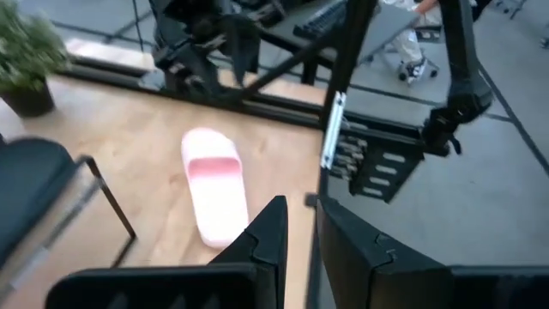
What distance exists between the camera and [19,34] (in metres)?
0.45

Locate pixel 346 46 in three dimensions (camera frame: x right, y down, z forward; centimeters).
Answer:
(12.2, -19.5, 48.8)

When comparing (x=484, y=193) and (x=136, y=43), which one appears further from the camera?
(x=136, y=43)

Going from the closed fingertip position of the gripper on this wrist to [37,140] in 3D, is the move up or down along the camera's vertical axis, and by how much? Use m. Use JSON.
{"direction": "up", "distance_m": 0.037}

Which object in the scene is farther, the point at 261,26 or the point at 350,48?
the point at 350,48

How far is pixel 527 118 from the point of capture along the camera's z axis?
2180mm

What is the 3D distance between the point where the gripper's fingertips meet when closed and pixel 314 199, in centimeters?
40.3

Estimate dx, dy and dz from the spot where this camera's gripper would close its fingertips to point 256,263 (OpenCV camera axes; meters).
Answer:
(-0.014, 0.003, -0.051)

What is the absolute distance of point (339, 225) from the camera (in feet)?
0.26

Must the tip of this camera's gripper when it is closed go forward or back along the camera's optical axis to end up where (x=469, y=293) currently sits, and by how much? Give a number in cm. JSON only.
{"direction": "back", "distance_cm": 7.4}

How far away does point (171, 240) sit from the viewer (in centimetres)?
42.3

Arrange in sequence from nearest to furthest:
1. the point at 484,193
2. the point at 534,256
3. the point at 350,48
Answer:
the point at 350,48, the point at 534,256, the point at 484,193

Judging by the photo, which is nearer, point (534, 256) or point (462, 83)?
point (462, 83)

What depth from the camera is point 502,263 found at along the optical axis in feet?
4.25

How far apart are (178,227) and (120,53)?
1.930 feet

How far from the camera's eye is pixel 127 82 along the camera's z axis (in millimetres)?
670

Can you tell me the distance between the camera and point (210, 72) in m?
0.36

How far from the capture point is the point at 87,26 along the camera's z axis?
2.38 m

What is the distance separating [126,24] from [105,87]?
2.31 m

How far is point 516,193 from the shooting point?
1.64 meters

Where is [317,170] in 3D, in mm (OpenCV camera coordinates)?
(83, 27, 567)

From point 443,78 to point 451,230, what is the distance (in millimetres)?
1692

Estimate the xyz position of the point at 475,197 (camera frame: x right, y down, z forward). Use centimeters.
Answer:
(113.2, 23.1, 156.6)

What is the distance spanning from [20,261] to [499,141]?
8.364ft

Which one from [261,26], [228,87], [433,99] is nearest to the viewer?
[261,26]

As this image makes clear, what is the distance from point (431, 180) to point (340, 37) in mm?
1432

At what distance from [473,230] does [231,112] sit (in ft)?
4.66
